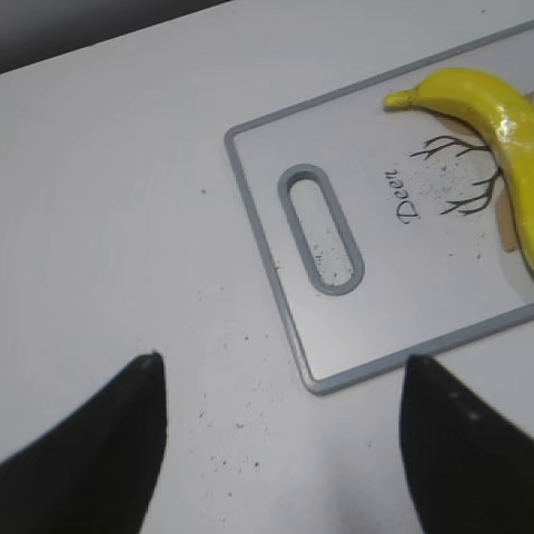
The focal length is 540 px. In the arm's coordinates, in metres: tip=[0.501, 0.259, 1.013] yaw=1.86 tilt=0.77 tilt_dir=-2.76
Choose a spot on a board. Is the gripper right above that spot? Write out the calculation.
Board: pixel (381, 277)
Going straight down, the gripper lands at: (309, 458)
Offset right in the image ≈ 0.051 m
Offset up in the image ≈ 0.116 m
Image right, in the arm's axes = (cos(yaw), sin(yaw)) = (cos(1.86), sin(1.86)) = (-0.285, 0.958)
Image up, in the arm's axes = (-sin(yaw), cos(yaw)) = (-0.958, -0.285)
Move = offset right × image right + offset up × image up = 0.051 × (-0.285, 0.958) + 0.116 × (-0.958, -0.285) = (-0.126, 0.016) m
Target = tip + move = (0.501, 0.259) + (-0.126, 0.016) = (0.375, 0.275) m
Length of the move = √((-0.126)² + 0.016²) = 0.127 m
Lined up (within 0.02 m)? 0.127 ≥ 0.02, so no
